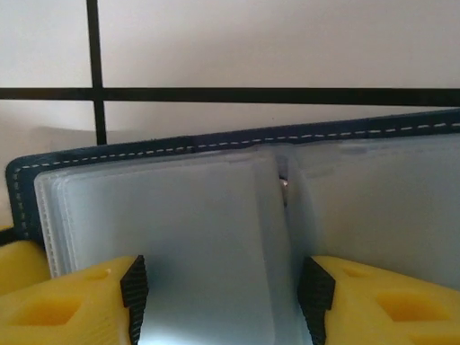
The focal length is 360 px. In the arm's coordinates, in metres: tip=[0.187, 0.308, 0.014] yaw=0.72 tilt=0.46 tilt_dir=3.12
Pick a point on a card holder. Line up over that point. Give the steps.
Card holder: at (202, 220)
Spot straight below the gripper: (226, 274)
Gap right in the image ≈ -0.005 m
Gap up in the image ≈ 0.015 m
Image right, in the arm's axes = (cos(yaw), sin(yaw)) = (cos(0.72), sin(0.72)) = (0.752, 0.659)
Image up, in the arm's axes = (-sin(yaw), cos(yaw)) = (-0.659, 0.752)
Move = gap right · image right + gap up · image up = -0.005 · (0.752, 0.659) + 0.015 · (-0.659, 0.752) = (-0.014, 0.008) m
Goal = tip + move = (0.187, 0.308) + (-0.014, 0.008) = (0.173, 0.316) m
Length of the move = √((-0.014)² + 0.008²) = 0.016 m
Already lined up (within 0.02 m)? 0.016 < 0.02, so yes
